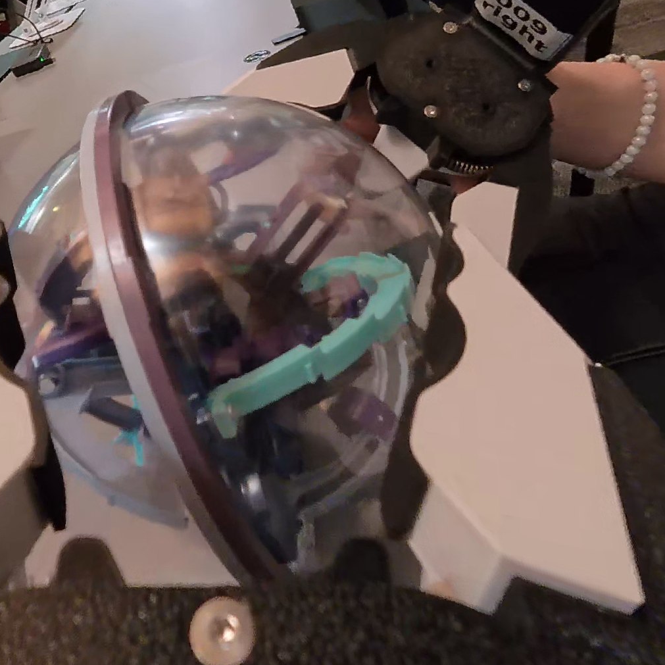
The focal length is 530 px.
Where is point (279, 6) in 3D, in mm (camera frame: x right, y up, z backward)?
(-86, 520, -788)

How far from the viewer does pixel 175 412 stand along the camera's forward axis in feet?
0.336

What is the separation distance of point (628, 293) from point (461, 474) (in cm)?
33.0

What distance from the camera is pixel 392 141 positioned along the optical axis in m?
0.244

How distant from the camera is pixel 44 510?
0.069 meters

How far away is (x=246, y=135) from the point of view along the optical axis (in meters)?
0.135

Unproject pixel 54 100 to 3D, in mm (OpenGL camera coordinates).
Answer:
(-424, 353, -706)

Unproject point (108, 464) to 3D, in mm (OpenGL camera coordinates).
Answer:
(-59, -34, -133)

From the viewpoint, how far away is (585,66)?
308 mm

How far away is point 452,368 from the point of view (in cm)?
9.3

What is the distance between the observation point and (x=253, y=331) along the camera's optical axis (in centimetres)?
12.1

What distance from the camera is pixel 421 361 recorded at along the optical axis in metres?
0.147

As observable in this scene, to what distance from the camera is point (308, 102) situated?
21.8 centimetres
